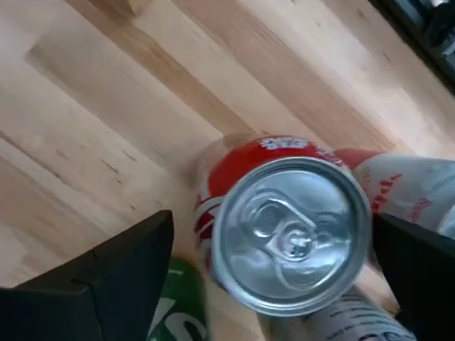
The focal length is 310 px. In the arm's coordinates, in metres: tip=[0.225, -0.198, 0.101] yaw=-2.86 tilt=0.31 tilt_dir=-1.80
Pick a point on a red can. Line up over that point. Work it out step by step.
Red can: at (288, 232)
Going straight down, the gripper lands at: (281, 221)
Offset right in the picture ≈ 0.001 m
Offset up in the picture ≈ -0.002 m
Picture right, in the arm's axes = (cos(yaw), sin(yaw)) = (cos(-2.86), sin(-2.86)) = (-0.961, -0.278)
Picture up, in the arm's axes = (-sin(yaw), cos(yaw)) = (0.278, -0.961)
Move = offset right × picture right + offset up × picture up = 0.001 × (-0.961, -0.278) + (-0.002) × (0.278, -0.961) = (-0.002, 0.002) m
Goal = tip + move = (0.225, -0.198) + (-0.002, 0.002) = (0.223, -0.196) m
Distance to move = √((-0.002)² + 0.002²) = 0.003 m
Lined up to begin with (within 0.02 m)? 0.003 < 0.02, so yes
